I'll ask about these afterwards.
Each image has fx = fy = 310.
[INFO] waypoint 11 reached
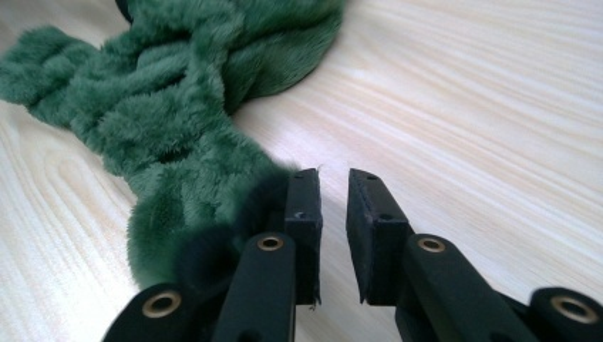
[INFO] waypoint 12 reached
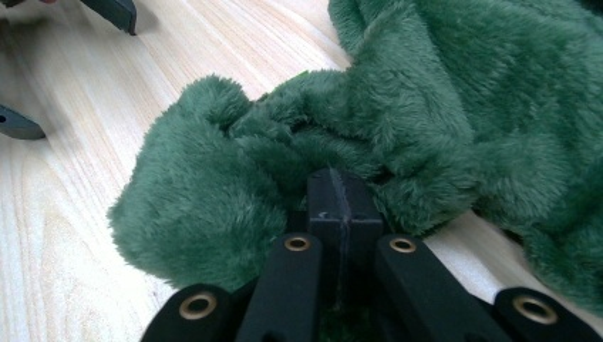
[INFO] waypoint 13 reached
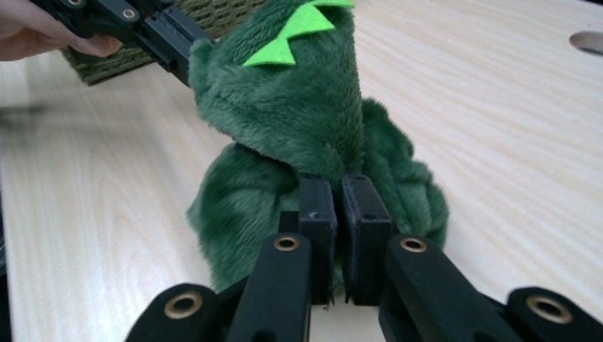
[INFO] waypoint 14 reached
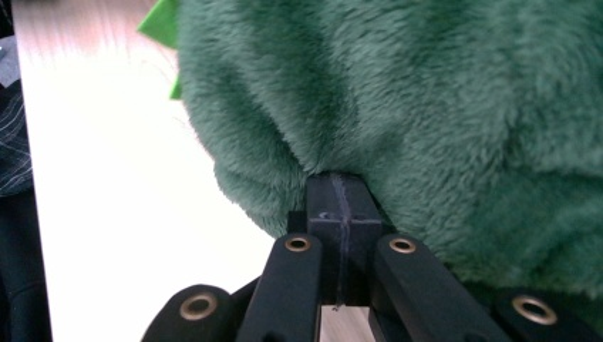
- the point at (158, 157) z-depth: 14 centimetres
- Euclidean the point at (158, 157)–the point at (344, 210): 10 centimetres
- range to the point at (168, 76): 16 centimetres
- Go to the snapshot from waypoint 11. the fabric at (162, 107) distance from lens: 16 centimetres
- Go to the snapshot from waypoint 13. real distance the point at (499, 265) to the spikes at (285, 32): 17 centimetres
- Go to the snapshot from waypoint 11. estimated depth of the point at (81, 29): 25 centimetres
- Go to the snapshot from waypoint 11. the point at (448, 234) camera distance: 14 centimetres
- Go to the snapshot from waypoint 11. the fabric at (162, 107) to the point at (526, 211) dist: 18 centimetres
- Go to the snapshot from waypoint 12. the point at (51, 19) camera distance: 21 centimetres
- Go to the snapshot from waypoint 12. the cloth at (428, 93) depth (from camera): 10 centimetres
